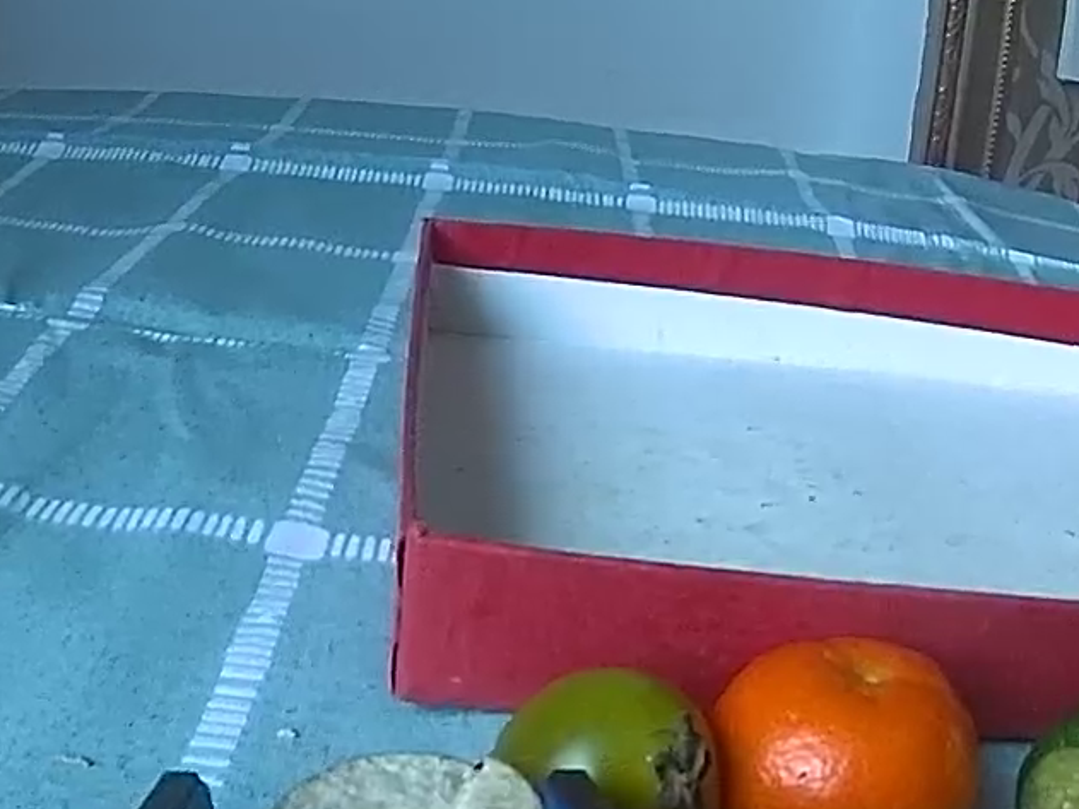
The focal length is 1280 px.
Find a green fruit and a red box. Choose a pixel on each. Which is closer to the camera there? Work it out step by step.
Green fruit: at (631, 732), depth ≈ 17.4 cm
Red box: at (678, 462), depth ≈ 30.8 cm
Compare the depths: 17.4 < 30.8
Closer to the camera: green fruit
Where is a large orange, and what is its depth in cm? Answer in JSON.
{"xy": [849, 748], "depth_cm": 17.2}
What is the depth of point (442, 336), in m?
0.373
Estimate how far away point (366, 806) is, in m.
0.156
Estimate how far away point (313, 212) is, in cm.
49.7
